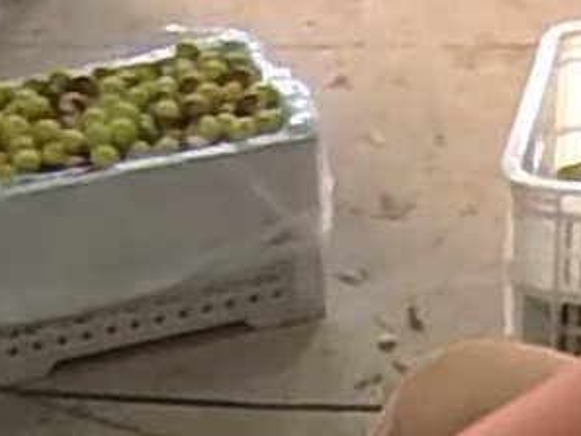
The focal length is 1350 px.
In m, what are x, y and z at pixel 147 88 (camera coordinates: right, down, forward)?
(-0.159, -0.144, 1.502)

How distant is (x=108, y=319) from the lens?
1.466 metres

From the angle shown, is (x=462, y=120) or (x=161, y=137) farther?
(x=462, y=120)

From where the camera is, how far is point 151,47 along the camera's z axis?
163.7 cm

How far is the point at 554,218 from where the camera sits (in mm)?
1181

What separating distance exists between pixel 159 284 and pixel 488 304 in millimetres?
366

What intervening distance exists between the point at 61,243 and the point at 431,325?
42.0 centimetres

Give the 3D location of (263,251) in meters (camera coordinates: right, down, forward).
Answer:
(-0.030, 0.036, 1.479)

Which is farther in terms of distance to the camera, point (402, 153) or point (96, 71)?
point (402, 153)

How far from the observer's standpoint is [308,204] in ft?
4.802

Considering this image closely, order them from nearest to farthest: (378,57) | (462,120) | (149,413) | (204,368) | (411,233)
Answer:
(149,413), (204,368), (411,233), (462,120), (378,57)

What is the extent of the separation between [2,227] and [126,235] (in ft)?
0.447

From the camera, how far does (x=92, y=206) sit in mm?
1384

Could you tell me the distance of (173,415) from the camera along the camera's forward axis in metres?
1.368

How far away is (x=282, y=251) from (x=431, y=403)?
0.874 metres

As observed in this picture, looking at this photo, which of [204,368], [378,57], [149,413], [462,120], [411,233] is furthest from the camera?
[378,57]

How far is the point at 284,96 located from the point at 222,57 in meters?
0.111

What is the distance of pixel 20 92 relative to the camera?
4.972ft

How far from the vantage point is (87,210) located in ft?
4.527

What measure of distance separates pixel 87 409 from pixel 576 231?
0.543 m

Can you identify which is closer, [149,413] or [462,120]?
[149,413]

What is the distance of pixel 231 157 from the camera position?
1.409 meters

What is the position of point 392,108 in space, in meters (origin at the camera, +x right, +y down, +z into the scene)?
(0.146, -0.159, 1.987)
